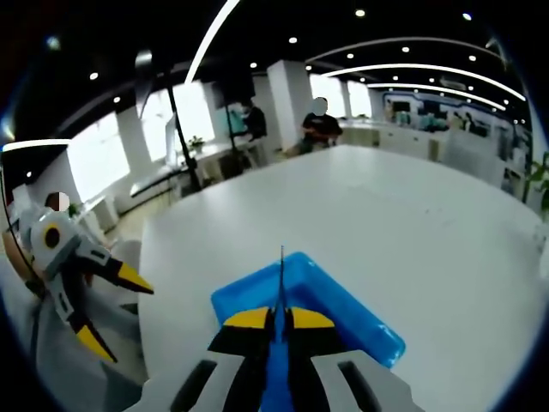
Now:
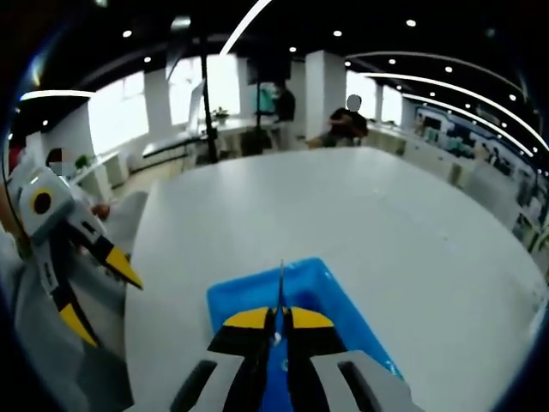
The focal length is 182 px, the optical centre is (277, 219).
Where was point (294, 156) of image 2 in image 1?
[274, 169]
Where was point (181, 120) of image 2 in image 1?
[160, 155]
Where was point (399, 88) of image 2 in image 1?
[363, 80]
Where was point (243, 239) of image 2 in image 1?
[238, 250]
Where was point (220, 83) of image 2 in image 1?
[190, 114]
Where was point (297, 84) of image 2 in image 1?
[263, 99]
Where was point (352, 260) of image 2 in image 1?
[341, 247]
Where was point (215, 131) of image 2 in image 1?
[194, 161]
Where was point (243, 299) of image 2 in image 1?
[246, 297]
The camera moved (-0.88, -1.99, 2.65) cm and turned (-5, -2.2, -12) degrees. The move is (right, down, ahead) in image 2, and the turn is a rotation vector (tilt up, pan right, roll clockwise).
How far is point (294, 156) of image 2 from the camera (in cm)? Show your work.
Same point in image 1: (274, 169)
Lens distortion: small
Without the rotation = (274, 169) rotated by (5, 2.2, 12) degrees = (293, 153)
Parallax in y = 153 − 156 = -3 px, too small to triangulate
Estimated depth ≈ 70.9 cm
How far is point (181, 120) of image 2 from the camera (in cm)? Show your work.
Same point in image 1: (160, 155)
Lens distortion: too large to triangulate
Estimated depth ≈ 309.3 cm
